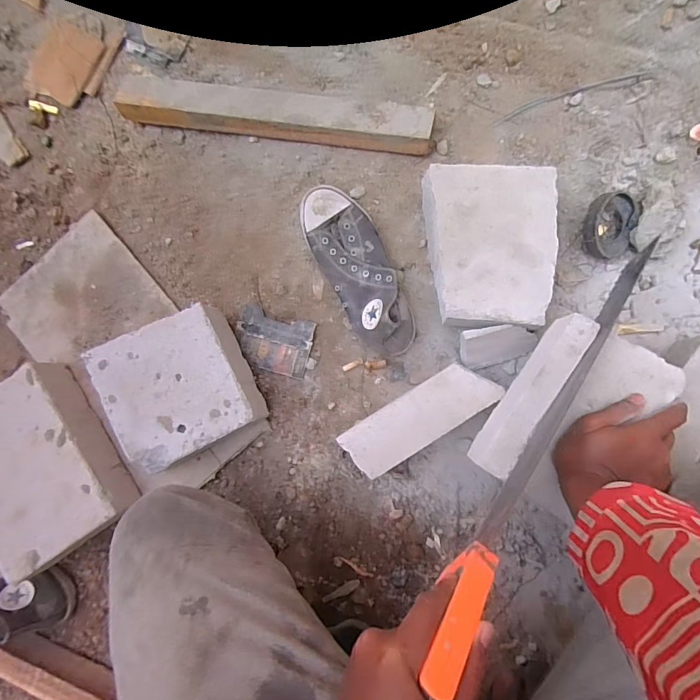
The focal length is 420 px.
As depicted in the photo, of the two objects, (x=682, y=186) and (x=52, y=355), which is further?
(x=52, y=355)

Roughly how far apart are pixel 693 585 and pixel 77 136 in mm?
968

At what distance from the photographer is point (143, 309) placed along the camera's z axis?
2.238 ft

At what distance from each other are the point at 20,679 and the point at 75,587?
0.13 meters

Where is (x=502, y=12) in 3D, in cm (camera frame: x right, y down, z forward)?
(23.1, -51.3, 64.3)

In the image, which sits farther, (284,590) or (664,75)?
(664,75)

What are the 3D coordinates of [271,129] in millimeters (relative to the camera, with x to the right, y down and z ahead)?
(-121, -336, 636)

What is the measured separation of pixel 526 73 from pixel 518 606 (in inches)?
30.05

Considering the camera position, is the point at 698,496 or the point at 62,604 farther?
the point at 62,604

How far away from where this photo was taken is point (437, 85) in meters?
0.64

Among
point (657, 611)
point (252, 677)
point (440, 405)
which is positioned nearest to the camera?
point (657, 611)

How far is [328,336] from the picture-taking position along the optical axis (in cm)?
64.8

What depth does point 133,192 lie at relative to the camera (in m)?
0.70

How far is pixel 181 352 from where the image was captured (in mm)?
581

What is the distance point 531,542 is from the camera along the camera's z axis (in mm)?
579

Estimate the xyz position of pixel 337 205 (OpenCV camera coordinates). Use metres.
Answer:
(-0.019, -0.209, 0.606)

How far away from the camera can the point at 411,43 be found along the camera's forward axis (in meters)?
0.65

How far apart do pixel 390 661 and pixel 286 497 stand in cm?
38.7

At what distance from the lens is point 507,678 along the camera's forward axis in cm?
55.4

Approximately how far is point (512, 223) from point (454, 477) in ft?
1.16

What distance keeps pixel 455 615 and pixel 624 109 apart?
69.3 cm

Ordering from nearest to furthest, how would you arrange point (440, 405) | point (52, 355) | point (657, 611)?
point (657, 611) → point (440, 405) → point (52, 355)

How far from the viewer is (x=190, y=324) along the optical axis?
22.82 inches
